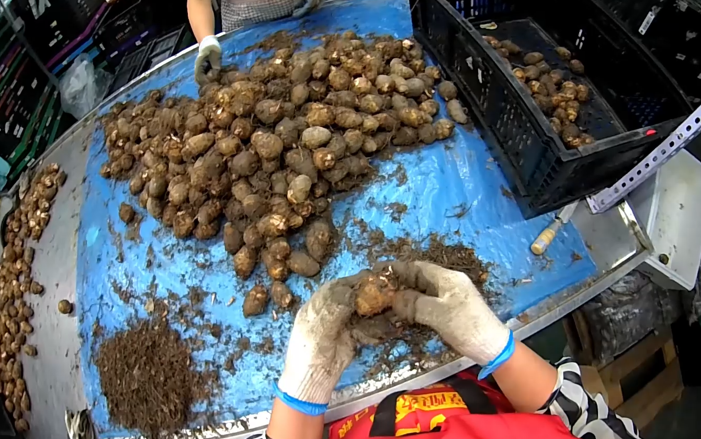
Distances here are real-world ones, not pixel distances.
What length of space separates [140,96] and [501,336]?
118.5 cm

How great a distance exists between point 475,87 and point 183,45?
1474mm

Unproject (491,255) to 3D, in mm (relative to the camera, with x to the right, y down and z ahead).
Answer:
(246, 60, 523)

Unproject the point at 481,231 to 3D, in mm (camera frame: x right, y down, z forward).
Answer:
(236, 18, 546)

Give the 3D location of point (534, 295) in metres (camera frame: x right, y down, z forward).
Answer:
(0.323, 0.129, 0.486)

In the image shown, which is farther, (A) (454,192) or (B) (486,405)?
(A) (454,192)

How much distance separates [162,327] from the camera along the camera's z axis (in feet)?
1.693

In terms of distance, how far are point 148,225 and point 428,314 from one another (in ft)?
2.110

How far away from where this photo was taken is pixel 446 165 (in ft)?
1.999

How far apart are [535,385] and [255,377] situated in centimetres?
43.2

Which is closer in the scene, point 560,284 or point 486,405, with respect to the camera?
point 486,405

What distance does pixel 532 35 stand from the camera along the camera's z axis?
692 mm

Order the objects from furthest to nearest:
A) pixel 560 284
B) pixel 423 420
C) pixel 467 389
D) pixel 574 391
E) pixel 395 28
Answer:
1. pixel 395 28
2. pixel 560 284
3. pixel 467 389
4. pixel 423 420
5. pixel 574 391

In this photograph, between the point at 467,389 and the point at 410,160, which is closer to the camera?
the point at 467,389

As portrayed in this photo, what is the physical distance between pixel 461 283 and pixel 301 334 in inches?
6.71

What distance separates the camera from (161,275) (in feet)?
1.885

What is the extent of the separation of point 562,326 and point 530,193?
1.156 metres

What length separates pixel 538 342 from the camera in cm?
122.9

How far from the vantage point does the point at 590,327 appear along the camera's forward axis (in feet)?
3.388

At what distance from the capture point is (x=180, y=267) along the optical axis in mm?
578

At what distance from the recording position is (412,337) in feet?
1.550

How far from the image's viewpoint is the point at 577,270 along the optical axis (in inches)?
19.40

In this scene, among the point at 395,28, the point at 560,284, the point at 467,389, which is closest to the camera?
the point at 467,389
